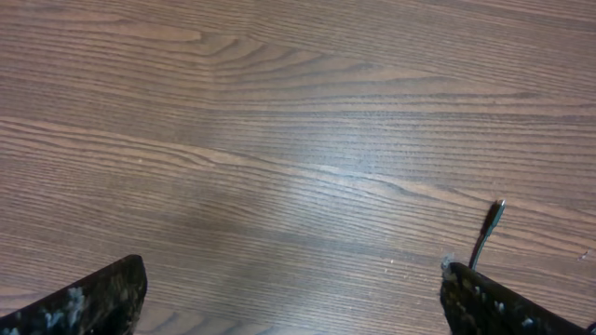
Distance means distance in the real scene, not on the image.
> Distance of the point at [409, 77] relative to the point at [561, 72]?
17.5cm.
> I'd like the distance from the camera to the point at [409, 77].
32.7cm.
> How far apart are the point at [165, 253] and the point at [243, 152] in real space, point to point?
12.6cm.
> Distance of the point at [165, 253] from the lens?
29.6cm.
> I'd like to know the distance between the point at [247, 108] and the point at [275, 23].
9.9cm.
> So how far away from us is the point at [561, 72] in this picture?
33.7cm.
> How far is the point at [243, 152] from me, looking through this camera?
31.0cm.
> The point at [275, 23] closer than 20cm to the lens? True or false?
False.
